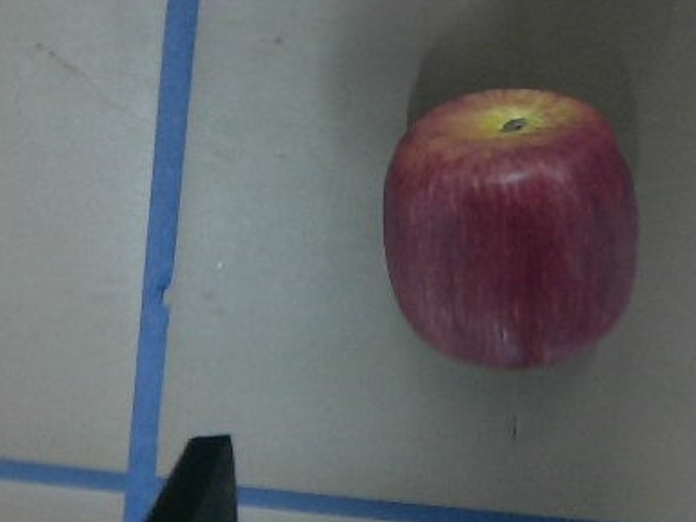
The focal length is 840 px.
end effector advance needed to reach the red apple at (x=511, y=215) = 63 millimetres
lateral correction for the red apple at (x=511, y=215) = right
